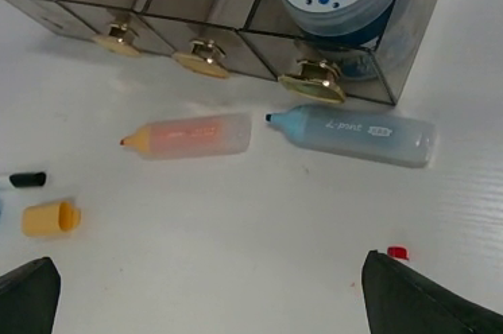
[request] A person stands opposite the camera, facing it. Is 'reach right from the orange cap near (50,218)' the right advice for getting the orange marker near (189,135)?
[reply] no
[request] Which direction, left or right, would the orange marker near (189,135) need to go to end up on the other side of the orange cap near (50,218) as seen by the camera?
[reply] left
[request] Cropping away the lower part of the picture bit by bit, which of the blue marker near (353,132) or the orange cap near (50,218) is the last to remain?
[reply] the blue marker
